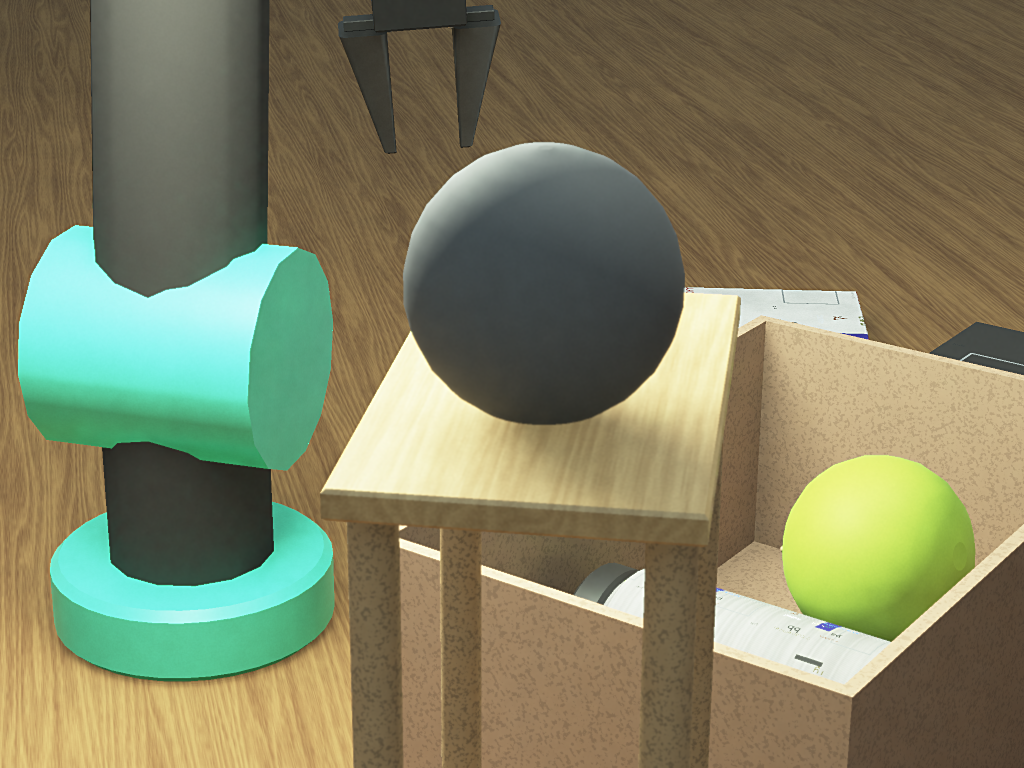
true distance the surface at (489, 624) to the ball located at (544, 284)	31.7 cm
less depth (the surface at (755, 544) vs the ball located at (544, 284))	the ball located at (544, 284)
the surface at (489, 624) or the surface at (279, 488) nearer camera	the surface at (489, 624)
